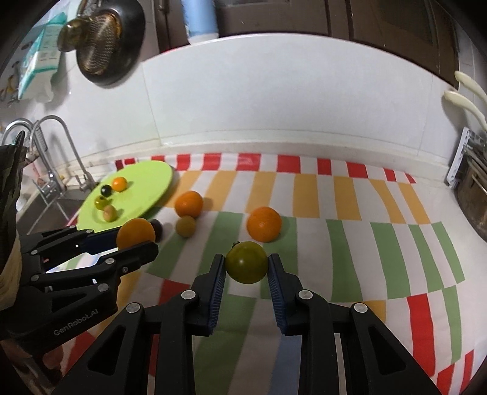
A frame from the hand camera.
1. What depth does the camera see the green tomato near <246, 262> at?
4.3 inches.
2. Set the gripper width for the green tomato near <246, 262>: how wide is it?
1.1 inches.
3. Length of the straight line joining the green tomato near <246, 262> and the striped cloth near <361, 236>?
6.9 inches.
